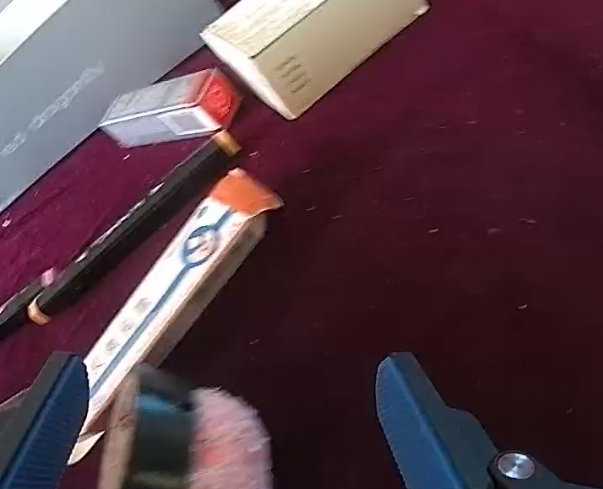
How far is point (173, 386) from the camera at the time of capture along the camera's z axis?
0.508ft

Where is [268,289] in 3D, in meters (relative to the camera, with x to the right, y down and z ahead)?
(-0.013, 0.018, 0.205)

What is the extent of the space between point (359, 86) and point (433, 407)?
18.8 centimetres

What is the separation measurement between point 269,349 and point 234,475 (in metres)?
0.06

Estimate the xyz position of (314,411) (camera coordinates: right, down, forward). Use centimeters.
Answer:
(0.5, 5.5, 16.5)

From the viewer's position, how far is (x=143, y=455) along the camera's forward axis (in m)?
0.13

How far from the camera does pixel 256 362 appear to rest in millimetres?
188

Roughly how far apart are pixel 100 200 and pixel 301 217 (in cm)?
16.3

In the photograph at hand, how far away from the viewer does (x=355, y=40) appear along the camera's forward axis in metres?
0.25

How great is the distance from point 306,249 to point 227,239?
0.103ft

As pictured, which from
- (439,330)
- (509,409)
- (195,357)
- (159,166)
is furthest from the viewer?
(159,166)

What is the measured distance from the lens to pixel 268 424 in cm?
17.0

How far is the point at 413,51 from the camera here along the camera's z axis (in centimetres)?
24.2

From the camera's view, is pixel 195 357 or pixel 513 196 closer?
pixel 513 196

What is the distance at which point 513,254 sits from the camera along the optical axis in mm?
161

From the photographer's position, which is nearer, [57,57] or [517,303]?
[517,303]

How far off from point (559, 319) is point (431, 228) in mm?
58

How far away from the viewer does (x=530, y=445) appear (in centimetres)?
12.6

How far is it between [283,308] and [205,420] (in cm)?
6.0

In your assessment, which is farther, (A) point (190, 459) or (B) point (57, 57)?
(B) point (57, 57)

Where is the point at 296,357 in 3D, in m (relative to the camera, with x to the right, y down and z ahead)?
(-0.001, 0.039, 0.181)

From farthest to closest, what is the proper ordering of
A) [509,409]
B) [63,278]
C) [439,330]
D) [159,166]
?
[159,166]
[63,278]
[439,330]
[509,409]

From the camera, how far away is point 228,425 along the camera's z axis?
5.75 inches
